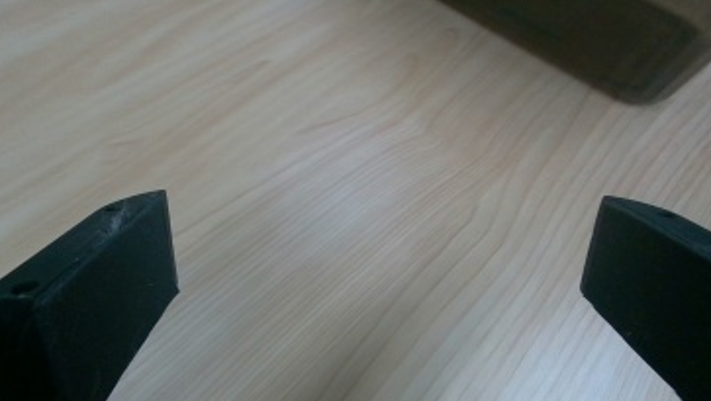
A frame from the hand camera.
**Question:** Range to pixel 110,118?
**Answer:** Pixel 110,118 sits about 22.9 cm away.

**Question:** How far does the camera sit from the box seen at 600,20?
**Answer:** It's roughly 26.7 cm from the lens.

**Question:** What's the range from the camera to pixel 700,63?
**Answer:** Its depth is about 25.9 cm.

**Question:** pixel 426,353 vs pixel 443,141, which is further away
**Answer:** Pixel 443,141 lies farther out.

